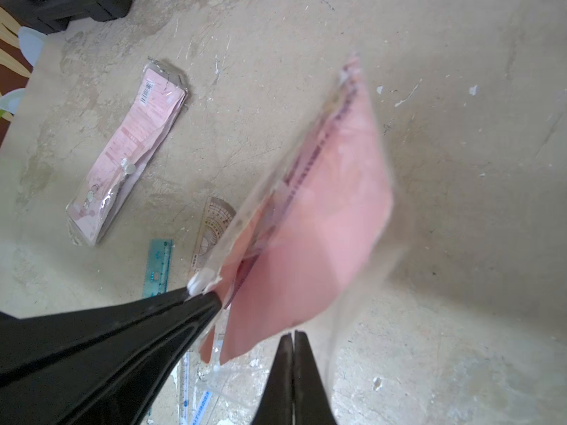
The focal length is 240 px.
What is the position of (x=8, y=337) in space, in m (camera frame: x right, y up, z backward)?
(-0.090, -0.038, -0.080)

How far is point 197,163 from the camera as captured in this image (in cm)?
27.4

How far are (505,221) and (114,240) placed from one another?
0.39 m

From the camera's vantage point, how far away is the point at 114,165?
0.31m

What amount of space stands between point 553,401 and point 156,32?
1.746 feet

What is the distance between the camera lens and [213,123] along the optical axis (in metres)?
0.28

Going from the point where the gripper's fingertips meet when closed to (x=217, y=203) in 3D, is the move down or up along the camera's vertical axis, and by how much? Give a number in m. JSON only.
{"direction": "up", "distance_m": 0.059}

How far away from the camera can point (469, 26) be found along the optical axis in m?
0.20

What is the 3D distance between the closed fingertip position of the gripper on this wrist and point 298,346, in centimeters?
1.4

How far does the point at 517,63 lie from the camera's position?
0.587 feet

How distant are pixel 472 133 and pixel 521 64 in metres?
0.06

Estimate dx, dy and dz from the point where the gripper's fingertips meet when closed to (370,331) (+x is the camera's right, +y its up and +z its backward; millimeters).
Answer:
(63, -35, -86)

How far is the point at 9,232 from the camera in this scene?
1.257 feet

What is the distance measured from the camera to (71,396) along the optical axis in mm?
75

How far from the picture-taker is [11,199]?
39.9cm

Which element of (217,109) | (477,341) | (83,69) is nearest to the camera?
(477,341)

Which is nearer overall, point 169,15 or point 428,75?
point 428,75

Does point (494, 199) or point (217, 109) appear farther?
point (217, 109)

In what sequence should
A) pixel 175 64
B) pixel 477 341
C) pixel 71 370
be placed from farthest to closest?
pixel 175 64 > pixel 477 341 > pixel 71 370

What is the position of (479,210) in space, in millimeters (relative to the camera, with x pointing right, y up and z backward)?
(144, 2, -170)

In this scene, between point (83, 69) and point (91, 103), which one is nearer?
point (91, 103)

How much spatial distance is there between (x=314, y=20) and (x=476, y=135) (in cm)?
19.4

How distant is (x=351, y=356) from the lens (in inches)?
7.20

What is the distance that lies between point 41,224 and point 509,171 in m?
0.55

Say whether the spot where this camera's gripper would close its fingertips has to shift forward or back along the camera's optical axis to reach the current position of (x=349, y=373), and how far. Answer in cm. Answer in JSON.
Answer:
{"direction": "forward", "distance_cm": 8.6}

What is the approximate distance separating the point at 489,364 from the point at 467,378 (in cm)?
1.7

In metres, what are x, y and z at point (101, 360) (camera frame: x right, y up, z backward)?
(-0.061, -0.047, -0.082)
